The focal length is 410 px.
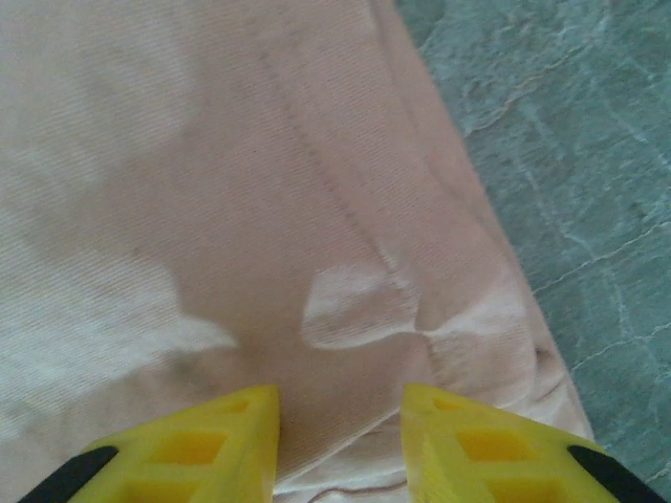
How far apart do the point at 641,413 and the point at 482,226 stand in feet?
0.297

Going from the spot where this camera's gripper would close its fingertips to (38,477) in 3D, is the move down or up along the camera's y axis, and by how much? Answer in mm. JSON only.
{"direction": "down", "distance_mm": 18}

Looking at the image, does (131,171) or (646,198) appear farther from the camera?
(646,198)

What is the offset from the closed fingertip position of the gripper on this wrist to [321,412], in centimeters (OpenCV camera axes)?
(-0.5, 0.3, 0.1)

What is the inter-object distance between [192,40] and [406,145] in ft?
0.163

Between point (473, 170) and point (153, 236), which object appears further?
point (473, 170)

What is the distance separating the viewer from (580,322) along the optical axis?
0.390 feet

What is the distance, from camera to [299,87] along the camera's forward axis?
8.5 cm

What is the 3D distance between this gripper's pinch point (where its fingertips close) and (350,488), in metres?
0.036

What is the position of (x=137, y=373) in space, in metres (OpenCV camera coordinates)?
(-0.044, 0.028, 0.089)

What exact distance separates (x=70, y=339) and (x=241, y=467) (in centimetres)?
4.6

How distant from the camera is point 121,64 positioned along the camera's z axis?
0.073 metres

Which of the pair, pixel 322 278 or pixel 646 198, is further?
pixel 646 198

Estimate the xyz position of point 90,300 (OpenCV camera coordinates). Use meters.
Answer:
(-0.047, 0.010, 0.077)

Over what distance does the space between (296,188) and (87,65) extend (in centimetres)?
4.3

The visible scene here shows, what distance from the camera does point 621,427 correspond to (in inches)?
5.17

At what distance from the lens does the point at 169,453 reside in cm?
6.9

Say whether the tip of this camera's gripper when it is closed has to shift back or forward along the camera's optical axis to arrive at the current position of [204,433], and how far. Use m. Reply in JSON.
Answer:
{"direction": "back", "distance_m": 0.024}

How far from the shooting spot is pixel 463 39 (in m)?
0.095

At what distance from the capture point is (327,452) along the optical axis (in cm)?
9.4

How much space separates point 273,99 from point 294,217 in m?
0.025

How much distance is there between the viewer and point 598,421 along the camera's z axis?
0.425 ft

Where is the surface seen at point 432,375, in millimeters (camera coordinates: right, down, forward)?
(23, 32, 101)

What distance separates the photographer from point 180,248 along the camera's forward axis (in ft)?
0.265

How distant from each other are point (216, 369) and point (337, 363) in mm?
27
